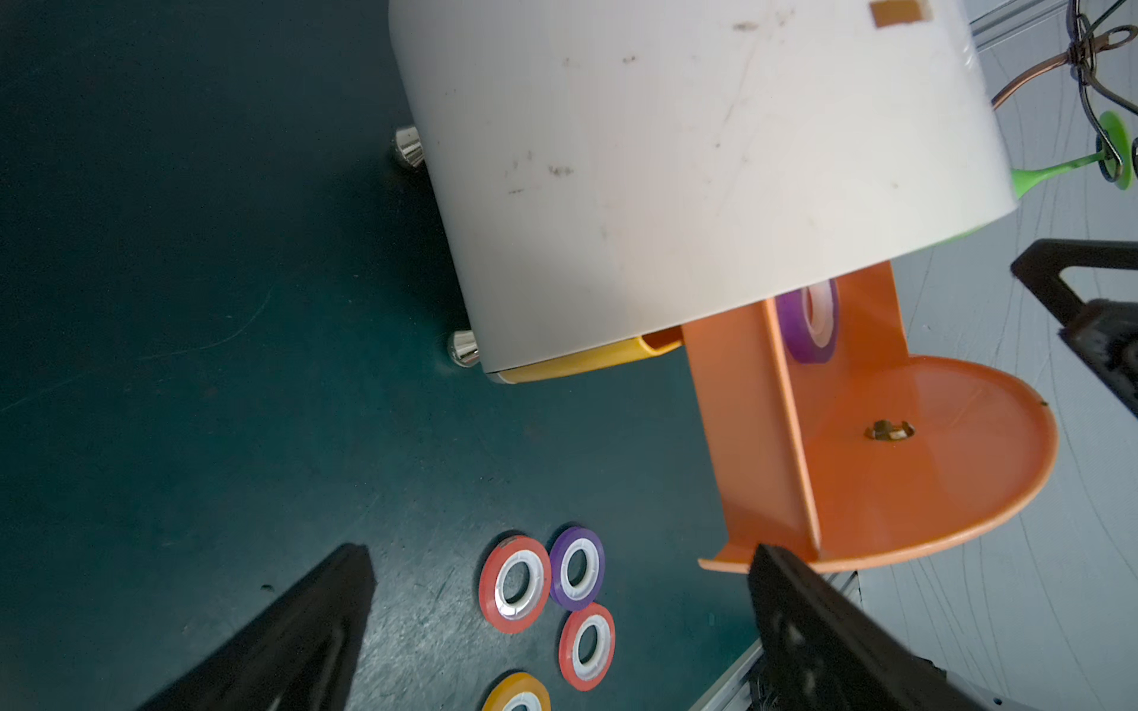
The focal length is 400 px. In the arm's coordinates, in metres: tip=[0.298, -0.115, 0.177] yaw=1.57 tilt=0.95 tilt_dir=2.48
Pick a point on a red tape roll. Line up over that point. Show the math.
Red tape roll: at (511, 615)
Where the gripper would land: (366, 499)
Gap right in the picture ≈ 0.095 m
Gap up in the picture ≈ -0.075 m
Picture right, in the arm's axes = (cos(yaw), sin(yaw)) = (cos(1.57), sin(1.57)) = (0.001, 1.000)
Picture up, in the arm's axes = (-sin(yaw), cos(yaw)) = (-1.000, 0.001)
Move = gap right × picture right + gap up × picture up = 0.095 × (0.001, 1.000) + (-0.075) × (-1.000, 0.001) = (0.075, 0.095) m
Goal = tip + move = (0.298, -0.115) + (0.075, 0.095) = (0.373, -0.020) m
Length of the move = √(0.075² + 0.095²) = 0.121 m
Already lined up (within 0.02 m)? 0.121 ≥ 0.02, so no
